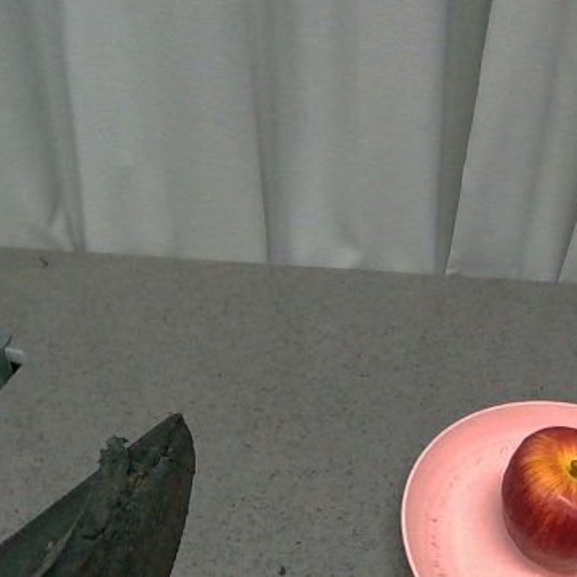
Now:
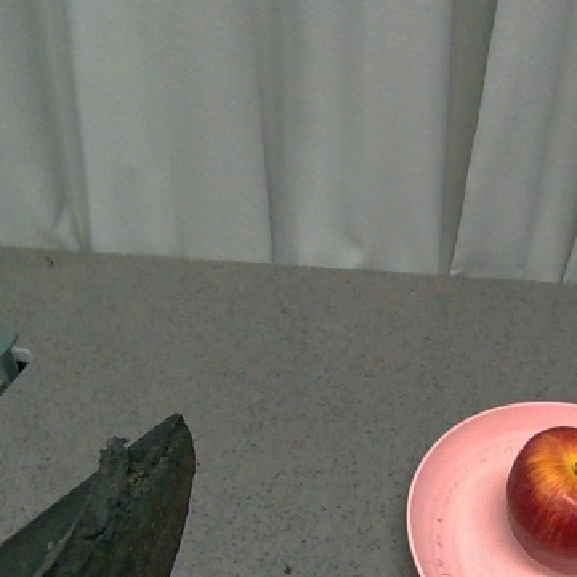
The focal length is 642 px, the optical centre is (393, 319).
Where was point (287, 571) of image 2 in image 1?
[282, 572]
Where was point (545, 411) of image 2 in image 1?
[540, 410]
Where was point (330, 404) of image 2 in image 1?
[326, 404]
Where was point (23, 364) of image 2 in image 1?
[16, 365]
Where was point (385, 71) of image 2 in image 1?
[379, 70]
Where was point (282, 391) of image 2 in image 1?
[277, 392]
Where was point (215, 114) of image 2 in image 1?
[209, 113]
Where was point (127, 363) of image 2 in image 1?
[121, 363]
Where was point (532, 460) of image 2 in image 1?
[527, 460]
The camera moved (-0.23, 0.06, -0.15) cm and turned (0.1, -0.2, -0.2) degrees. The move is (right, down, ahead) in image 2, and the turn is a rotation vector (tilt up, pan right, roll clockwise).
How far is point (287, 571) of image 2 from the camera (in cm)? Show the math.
Match in image 1: (282, 572)
Lens distortion: small
Without the rotation = (282, 572) rotated by (-0.1, 0.2, 0.2) degrees = (283, 573)
Parallax in x = 283 - 287 = -4 px, too small to triangulate
Depth by eye ≈ 39.6 cm
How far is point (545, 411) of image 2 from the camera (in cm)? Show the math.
Match in image 1: (540, 410)
Lens distortion: small
Without the rotation = (540, 410) rotated by (-0.1, 0.2, 0.2) degrees = (542, 412)
Parallax in x = 542 - 545 = -3 px, too small to triangulate
Depth by eye ≈ 49.2 cm
